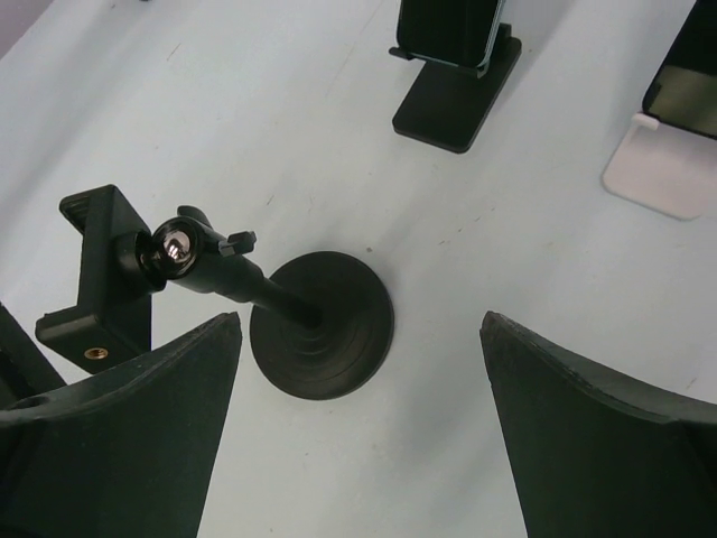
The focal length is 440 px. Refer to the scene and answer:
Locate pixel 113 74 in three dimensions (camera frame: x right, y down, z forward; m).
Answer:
(-0.286, -0.226, 0.496)

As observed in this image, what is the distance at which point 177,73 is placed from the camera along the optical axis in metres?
0.469

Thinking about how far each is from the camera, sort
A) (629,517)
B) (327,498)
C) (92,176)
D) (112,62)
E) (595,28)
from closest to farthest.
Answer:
(629,517) < (327,498) < (595,28) < (92,176) < (112,62)

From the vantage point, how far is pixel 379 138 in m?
0.377

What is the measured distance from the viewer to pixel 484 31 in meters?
0.284

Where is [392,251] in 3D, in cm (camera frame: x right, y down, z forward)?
(2.3, -1.6, 34.3)

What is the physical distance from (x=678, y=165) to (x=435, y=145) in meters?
0.173

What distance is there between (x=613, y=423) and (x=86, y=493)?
85mm

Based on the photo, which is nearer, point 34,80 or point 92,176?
point 92,176

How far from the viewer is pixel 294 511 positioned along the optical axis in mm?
304

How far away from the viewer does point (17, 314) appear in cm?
42.5

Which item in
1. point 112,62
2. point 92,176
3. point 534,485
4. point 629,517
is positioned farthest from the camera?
point 112,62

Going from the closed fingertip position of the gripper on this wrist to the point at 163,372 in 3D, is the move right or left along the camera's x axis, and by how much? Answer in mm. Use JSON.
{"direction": "left", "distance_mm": 42}

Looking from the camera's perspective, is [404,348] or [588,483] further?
[404,348]

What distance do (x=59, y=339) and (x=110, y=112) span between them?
1.395ft

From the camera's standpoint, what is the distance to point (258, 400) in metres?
0.335

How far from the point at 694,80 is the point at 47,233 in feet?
1.825

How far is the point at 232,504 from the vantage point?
1.038 ft

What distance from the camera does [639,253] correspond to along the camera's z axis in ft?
0.970

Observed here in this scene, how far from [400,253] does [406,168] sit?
0.244ft

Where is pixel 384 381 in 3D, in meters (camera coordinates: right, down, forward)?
(0.015, 0.078, 0.314)

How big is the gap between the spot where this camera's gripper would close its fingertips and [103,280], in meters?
0.093

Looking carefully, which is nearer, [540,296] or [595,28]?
[540,296]

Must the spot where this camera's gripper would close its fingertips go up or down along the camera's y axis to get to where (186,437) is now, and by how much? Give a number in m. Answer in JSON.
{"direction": "down", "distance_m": 0.023}

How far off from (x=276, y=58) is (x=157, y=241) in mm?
329

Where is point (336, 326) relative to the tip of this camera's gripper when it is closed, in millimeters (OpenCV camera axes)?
(-18, 23, 171)

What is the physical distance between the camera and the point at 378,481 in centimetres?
29.6
